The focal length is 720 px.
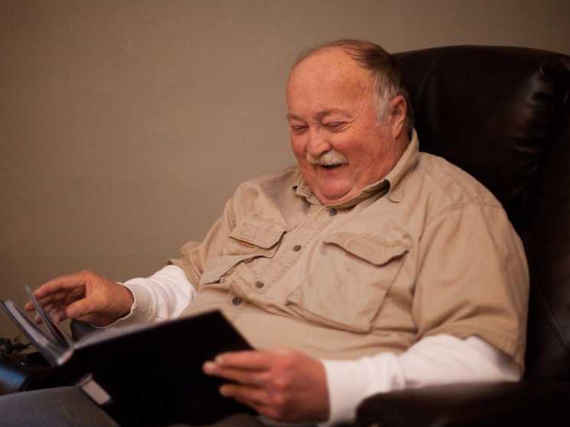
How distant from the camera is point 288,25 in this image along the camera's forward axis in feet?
8.04

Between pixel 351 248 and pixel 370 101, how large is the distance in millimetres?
333

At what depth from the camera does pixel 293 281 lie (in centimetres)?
144

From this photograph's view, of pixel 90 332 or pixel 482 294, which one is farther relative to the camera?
pixel 90 332

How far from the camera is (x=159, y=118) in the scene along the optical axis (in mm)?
2495

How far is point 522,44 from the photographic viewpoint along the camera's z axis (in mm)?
2329

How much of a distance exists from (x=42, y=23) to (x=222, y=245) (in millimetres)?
1220

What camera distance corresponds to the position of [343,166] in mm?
1551

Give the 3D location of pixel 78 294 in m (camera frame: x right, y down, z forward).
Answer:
(-0.46, 0.18, 1.60)

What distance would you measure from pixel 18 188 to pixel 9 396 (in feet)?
4.23

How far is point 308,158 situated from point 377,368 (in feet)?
1.89

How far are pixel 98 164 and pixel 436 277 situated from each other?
5.09ft

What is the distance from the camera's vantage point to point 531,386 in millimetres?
1055

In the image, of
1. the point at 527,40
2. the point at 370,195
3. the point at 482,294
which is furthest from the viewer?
the point at 527,40

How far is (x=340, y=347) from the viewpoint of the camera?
4.28 ft

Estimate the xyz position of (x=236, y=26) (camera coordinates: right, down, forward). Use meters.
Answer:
(-0.16, -0.64, 2.47)

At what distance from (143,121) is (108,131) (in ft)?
0.41

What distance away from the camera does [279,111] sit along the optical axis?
2483 mm

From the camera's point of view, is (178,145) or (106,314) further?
(178,145)

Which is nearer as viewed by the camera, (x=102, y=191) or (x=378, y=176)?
(x=378, y=176)

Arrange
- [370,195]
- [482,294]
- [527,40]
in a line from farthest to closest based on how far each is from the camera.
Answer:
1. [527,40]
2. [370,195]
3. [482,294]

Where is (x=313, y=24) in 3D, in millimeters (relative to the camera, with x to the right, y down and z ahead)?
(95, -638, 2434)

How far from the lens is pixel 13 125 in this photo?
249 cm
